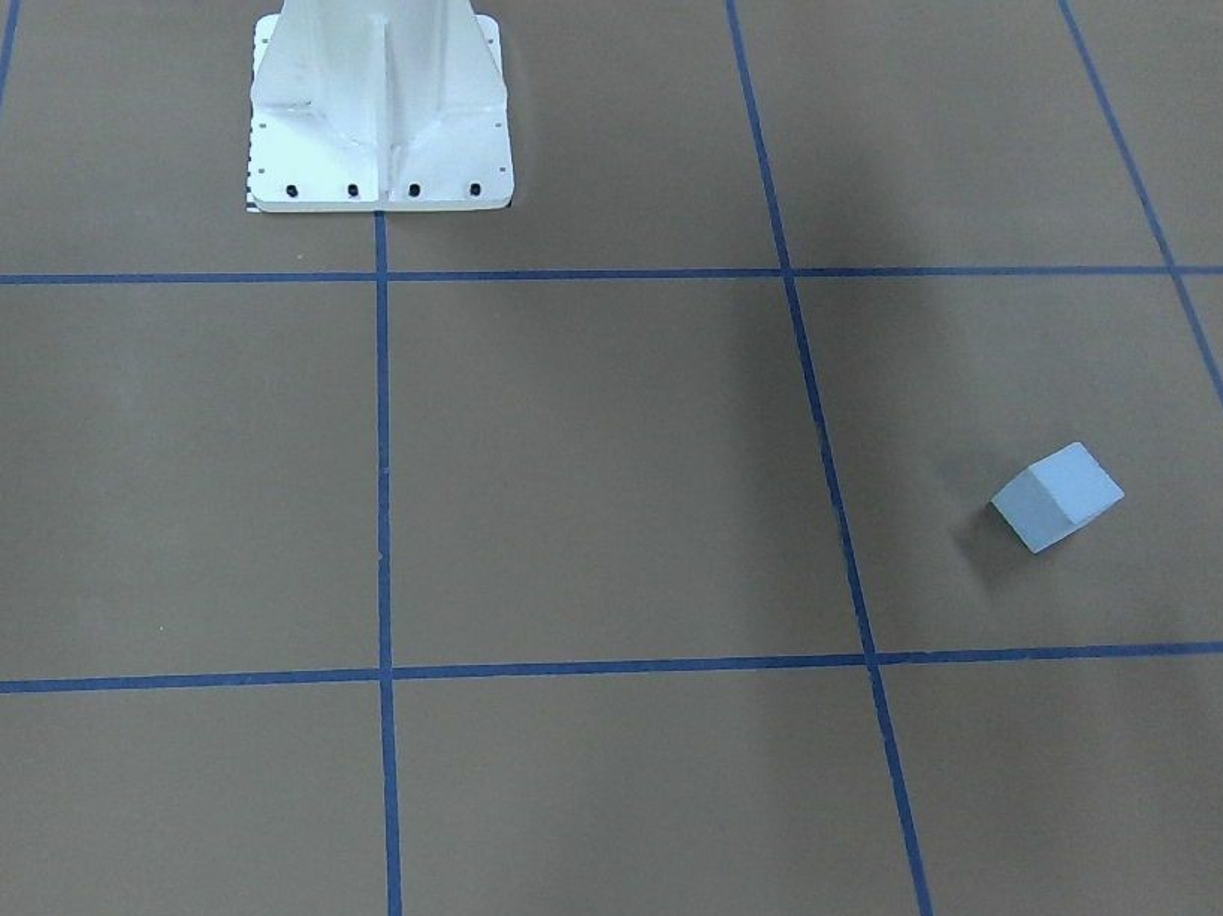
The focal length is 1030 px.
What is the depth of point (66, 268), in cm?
97.9
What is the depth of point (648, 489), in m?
0.916
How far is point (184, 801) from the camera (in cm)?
78.1
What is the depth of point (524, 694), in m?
0.831
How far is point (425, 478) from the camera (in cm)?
90.7
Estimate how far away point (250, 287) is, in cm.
98.0
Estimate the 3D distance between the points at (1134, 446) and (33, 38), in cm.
118.0
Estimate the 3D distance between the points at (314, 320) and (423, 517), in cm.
23.0
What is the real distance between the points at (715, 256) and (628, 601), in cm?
38.5
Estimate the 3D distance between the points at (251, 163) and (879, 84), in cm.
68.6
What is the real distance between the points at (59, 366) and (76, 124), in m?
0.301
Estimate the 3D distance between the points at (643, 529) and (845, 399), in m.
0.247
